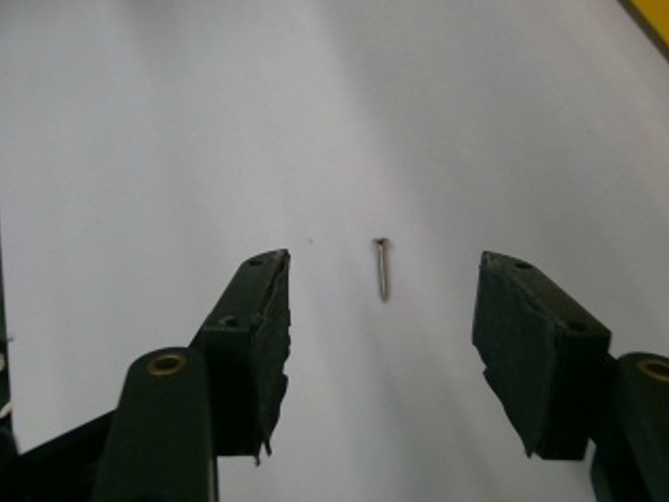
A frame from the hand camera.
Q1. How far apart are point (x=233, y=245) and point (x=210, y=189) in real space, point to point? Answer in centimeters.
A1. The estimated distance from point (x=210, y=189) to point (x=233, y=245) is 3.1 centimetres.

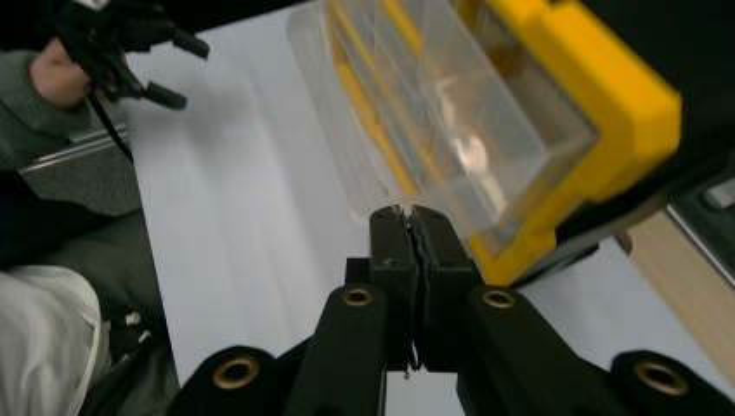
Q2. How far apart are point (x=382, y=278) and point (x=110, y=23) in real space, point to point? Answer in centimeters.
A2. The estimated distance from point (x=110, y=23) to point (x=382, y=278) is 46.4 centimetres.

